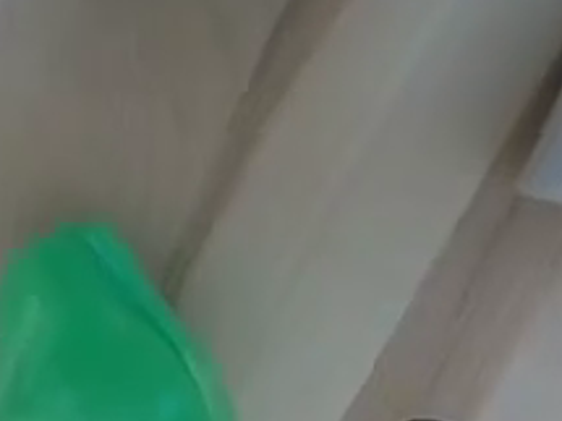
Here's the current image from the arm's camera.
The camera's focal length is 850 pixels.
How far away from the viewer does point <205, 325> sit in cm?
Depth: 16.6 cm.
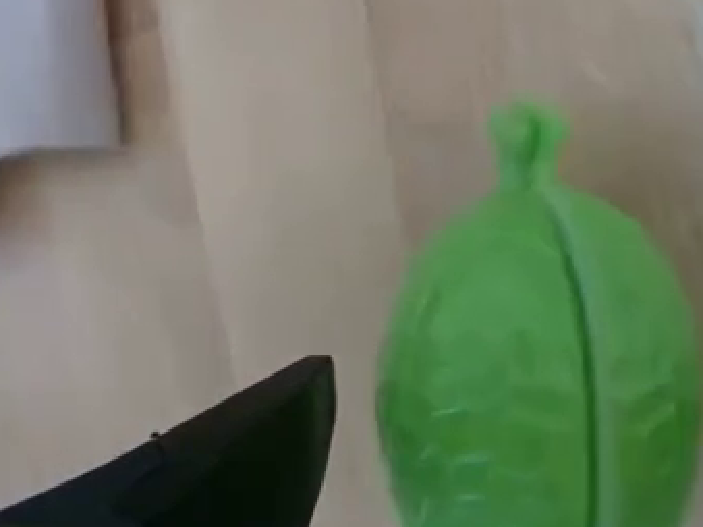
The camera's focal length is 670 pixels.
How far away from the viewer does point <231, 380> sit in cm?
Depth: 15.3 cm.
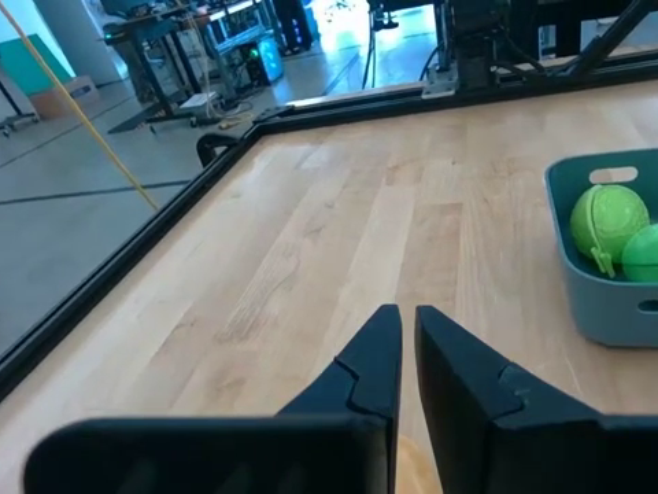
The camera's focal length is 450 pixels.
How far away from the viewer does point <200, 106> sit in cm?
Depth: 411.8 cm.
